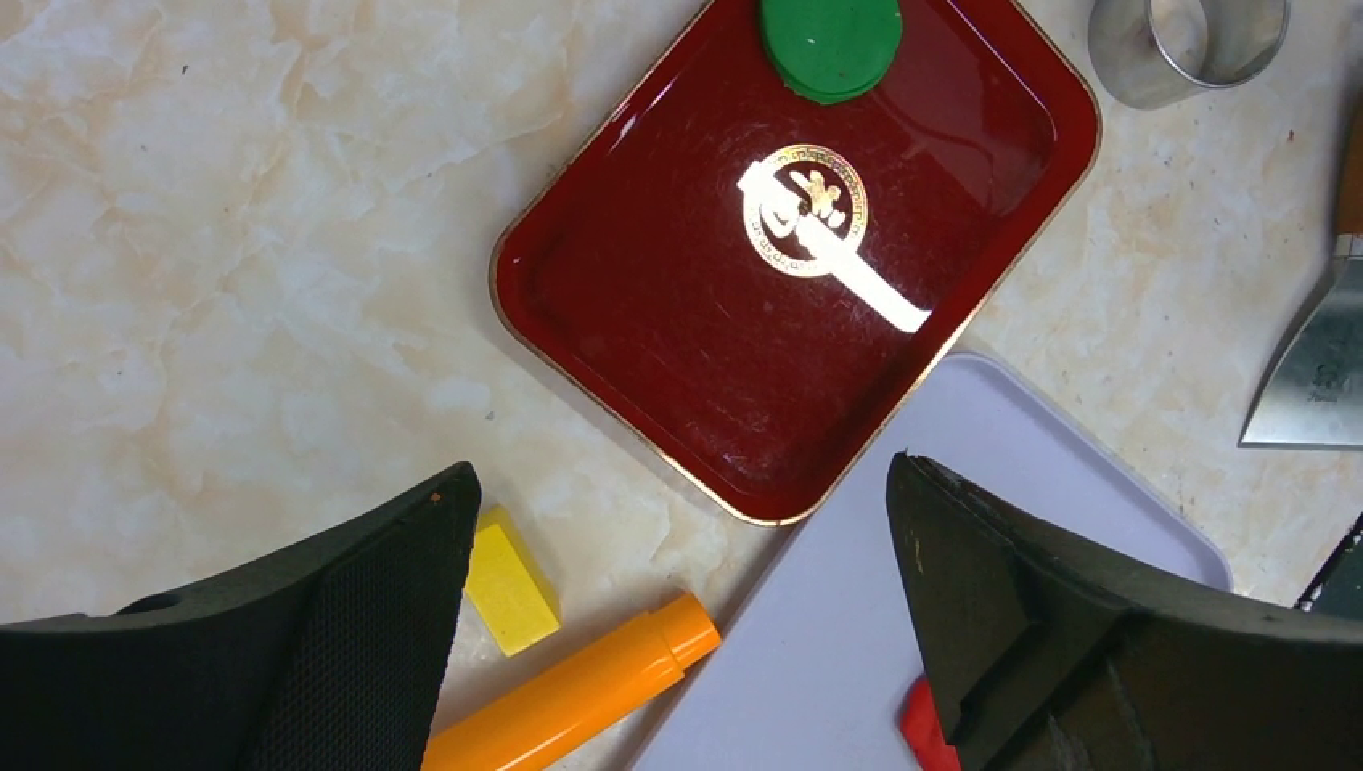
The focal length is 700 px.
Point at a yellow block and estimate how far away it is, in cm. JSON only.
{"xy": [508, 590], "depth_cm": 26.8}
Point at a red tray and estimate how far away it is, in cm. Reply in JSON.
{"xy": [740, 357], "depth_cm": 29.9}
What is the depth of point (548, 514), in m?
0.292
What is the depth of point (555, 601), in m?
0.285
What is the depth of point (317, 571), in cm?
8.6
